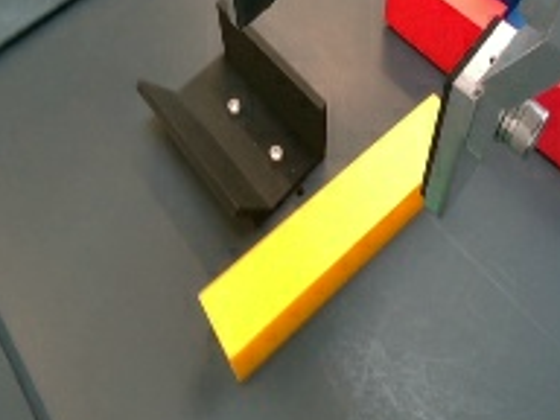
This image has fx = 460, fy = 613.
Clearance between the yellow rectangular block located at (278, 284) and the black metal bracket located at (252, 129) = 2.2 centimeters
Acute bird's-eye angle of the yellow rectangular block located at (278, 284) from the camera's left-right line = 35°
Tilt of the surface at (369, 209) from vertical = 90°
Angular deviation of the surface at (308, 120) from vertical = 1°
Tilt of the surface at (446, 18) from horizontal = 90°
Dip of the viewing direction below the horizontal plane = 60°
